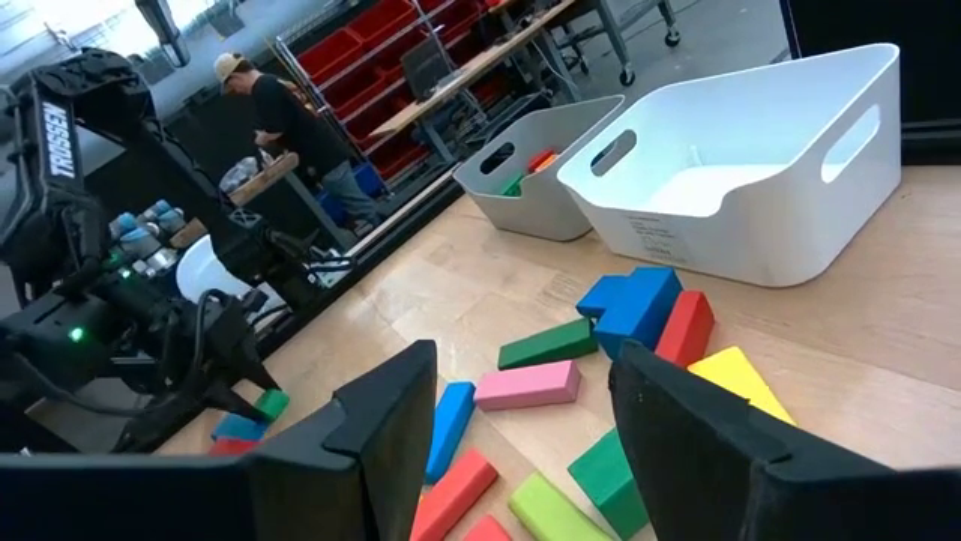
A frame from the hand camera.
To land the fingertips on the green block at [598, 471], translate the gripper 4.5 cm to the right, 11.5 cm down and 9.0 cm forward.
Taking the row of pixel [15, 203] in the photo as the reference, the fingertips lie below it.
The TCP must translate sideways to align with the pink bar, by 2.4 cm to the right.
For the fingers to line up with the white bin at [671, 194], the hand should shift 15.6 cm to the right.
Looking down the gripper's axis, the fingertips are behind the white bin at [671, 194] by 33.3 cm.
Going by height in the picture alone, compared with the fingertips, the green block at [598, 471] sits lower.
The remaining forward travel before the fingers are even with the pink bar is 18.3 cm.
